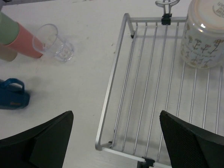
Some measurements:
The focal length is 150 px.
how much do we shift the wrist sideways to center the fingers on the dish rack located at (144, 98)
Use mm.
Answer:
Right 67 millimeters.
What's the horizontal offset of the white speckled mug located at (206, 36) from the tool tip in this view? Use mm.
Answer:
Right 124 millimeters.
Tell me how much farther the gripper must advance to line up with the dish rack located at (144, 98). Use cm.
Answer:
13.9 centimeters.
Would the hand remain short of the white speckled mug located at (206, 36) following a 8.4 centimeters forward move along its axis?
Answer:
Yes.
